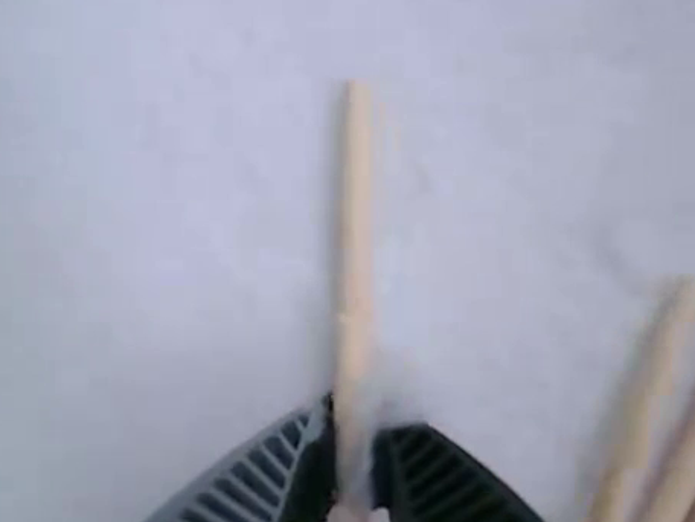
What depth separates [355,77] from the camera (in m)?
0.128

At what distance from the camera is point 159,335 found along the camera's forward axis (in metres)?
0.141

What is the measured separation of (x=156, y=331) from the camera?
141mm

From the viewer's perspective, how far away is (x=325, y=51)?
0.127 m
